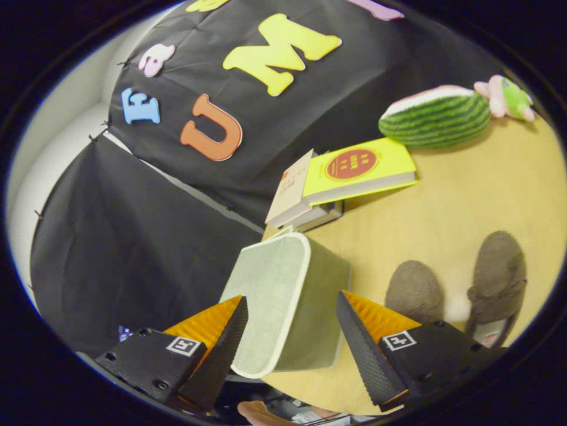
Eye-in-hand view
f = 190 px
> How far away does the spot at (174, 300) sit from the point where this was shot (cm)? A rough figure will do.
84 cm
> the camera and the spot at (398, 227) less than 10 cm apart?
no
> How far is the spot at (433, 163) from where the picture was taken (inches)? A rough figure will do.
13 in
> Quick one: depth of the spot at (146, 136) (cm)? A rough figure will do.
92 cm
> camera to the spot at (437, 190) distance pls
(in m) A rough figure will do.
0.29 m
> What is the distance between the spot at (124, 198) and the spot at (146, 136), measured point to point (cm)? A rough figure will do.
47 cm
